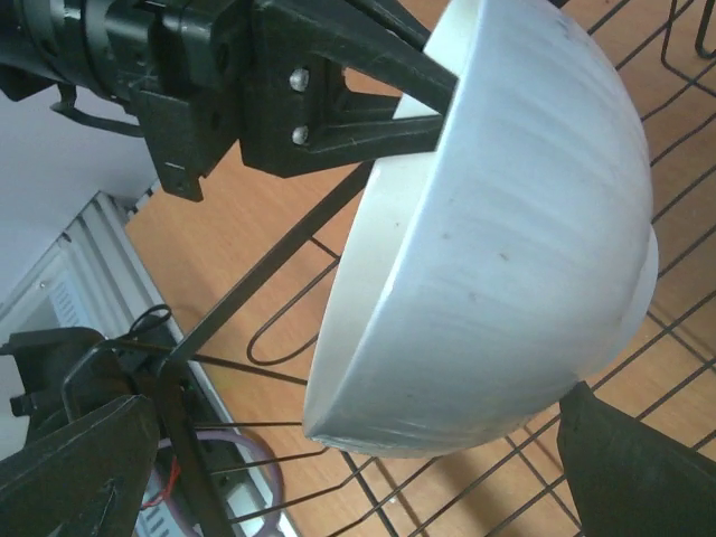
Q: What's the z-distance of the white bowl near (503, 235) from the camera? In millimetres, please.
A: about 73 millimetres
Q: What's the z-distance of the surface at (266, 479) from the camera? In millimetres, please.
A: about 355 millimetres
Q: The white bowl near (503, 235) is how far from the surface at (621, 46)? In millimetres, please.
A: about 366 millimetres
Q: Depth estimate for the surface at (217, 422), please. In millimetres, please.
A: about 384 millimetres
